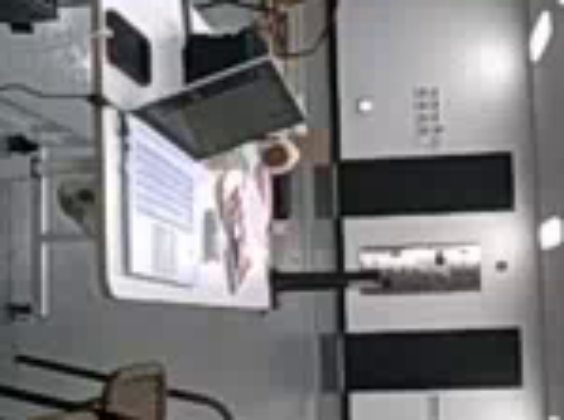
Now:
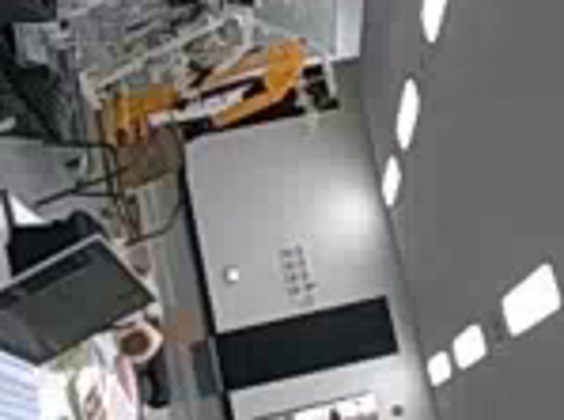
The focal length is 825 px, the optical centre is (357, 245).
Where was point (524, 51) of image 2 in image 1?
out of view
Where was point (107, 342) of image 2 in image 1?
[252, 151]
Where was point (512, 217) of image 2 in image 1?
out of view
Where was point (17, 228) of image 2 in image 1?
[192, 36]
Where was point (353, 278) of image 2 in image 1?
[483, 128]
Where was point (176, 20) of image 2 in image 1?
out of view
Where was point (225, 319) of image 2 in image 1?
[350, 147]
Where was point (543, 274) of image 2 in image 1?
out of view
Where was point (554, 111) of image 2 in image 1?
out of view
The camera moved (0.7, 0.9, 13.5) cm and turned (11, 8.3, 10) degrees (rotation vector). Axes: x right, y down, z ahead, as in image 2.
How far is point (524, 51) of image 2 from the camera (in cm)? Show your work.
Match in image 1: out of view, so can't triangulate
Depth ≈ 449.4 cm
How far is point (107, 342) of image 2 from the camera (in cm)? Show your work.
Match in image 1: (252, 151)
Lens distortion: small
Corrected for the turn = (252, 151) rotated by (-11, -8.3, -10) degrees = (127, 340)
Shift in x = 127 − 107 = 20 px
Pixels from centre = 127 − 357 = -230 px
Depth = (focal length × move right − pixels from centre × move ahead) ÷ shift = (825 × 0.7 − (-230) × 13.5) ÷ 20 = (577.5 − (-3105)) ÷ 20 = 3682.5 ÷ 20 = 184.1 cm
